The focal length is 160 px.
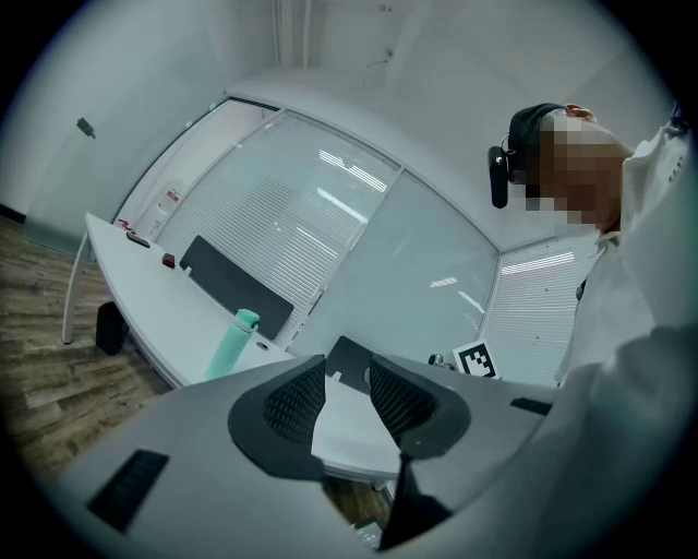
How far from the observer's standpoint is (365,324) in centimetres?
100.3

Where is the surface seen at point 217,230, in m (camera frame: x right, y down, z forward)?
(-0.884, -0.304, 0.920)

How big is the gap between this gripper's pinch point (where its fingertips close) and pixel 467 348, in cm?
19.2

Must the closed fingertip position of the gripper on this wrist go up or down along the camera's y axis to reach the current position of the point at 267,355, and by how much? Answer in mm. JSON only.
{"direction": "down", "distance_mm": 332}

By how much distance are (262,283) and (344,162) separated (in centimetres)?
109.7

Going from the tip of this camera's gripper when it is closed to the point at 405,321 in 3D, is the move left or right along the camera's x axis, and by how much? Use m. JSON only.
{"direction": "right", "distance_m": 0.371}

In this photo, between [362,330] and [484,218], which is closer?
[362,330]

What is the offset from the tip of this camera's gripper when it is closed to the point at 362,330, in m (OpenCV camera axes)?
(0.079, 0.285, 0.883)

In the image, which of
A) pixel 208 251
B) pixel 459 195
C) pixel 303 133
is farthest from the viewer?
pixel 459 195

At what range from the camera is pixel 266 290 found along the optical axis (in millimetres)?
895

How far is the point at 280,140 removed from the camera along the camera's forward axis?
3.621ft

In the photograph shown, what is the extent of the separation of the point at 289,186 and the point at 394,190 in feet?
2.62

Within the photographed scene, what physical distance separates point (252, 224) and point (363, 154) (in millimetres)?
1057

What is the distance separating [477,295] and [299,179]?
1704 millimetres

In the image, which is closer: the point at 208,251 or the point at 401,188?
the point at 208,251

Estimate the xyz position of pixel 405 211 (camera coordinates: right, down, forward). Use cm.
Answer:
(43.5, -49.8, 118.3)

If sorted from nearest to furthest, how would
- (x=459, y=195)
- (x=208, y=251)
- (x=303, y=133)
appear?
(x=208, y=251), (x=303, y=133), (x=459, y=195)

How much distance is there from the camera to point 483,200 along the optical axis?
1.37 meters

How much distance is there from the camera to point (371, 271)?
1060 millimetres

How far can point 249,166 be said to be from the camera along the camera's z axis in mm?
1023

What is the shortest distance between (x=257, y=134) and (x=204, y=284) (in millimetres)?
1327

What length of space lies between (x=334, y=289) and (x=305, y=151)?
1.13m

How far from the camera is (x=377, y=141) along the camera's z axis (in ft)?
4.06

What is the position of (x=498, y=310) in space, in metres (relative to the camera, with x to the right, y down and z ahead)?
(1.373, 0.318, 1.181)

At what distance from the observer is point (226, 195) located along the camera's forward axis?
96.2cm

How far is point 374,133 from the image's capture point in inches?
49.15

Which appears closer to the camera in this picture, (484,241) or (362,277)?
(362,277)
